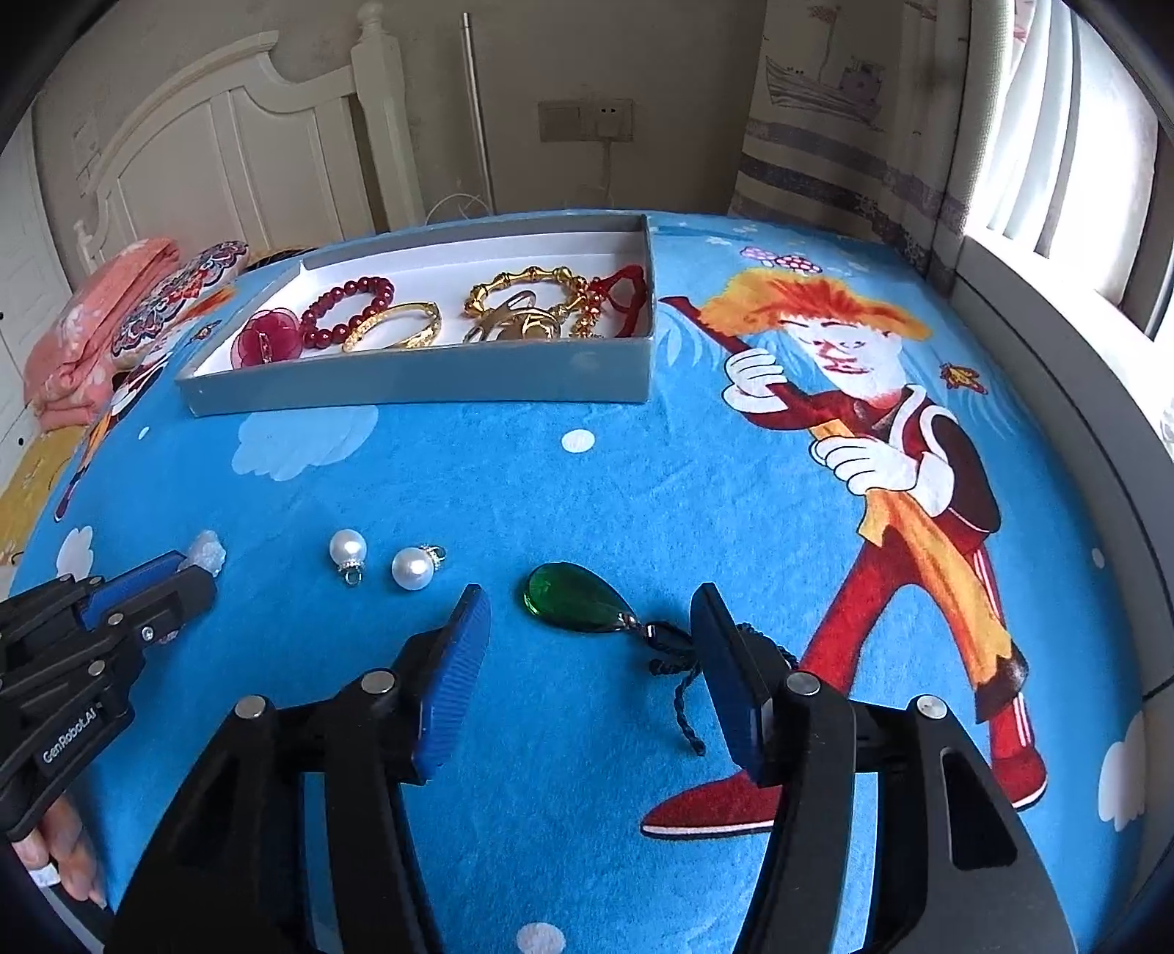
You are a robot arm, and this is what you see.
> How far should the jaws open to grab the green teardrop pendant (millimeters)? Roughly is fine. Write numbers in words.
Eighteen millimetres.
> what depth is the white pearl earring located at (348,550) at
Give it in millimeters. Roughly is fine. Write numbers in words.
One hundred thirty-eight millimetres.
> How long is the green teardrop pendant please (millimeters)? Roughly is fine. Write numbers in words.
Thirty-three millimetres.
